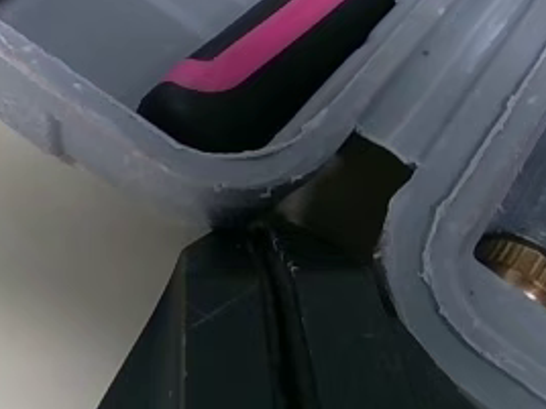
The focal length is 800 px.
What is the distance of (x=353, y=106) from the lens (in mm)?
86

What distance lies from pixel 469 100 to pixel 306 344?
3.4cm

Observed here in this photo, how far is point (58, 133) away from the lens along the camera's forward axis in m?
0.09

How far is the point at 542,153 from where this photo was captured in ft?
0.32

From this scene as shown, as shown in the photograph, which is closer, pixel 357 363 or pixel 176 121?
pixel 357 363

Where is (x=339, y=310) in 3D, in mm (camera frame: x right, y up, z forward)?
(6, -10, 75)

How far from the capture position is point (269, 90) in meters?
0.09

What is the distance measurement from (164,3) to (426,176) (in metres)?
0.05

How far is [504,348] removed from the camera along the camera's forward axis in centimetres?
7.6

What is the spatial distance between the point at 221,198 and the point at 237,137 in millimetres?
11

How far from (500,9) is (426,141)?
2.2 cm

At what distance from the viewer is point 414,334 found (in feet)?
0.24

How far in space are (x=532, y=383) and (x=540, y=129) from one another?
0.03 metres

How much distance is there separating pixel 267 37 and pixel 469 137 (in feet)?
0.09

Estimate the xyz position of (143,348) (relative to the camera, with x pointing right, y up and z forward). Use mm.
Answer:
(-13, -14, 78)

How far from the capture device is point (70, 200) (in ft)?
0.29

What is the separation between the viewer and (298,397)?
2.60 inches

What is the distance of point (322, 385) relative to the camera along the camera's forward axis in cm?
6.6

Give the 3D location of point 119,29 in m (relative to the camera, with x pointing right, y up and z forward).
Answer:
(-0.021, 0.024, 0.104)

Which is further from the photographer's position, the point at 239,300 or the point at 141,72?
the point at 141,72
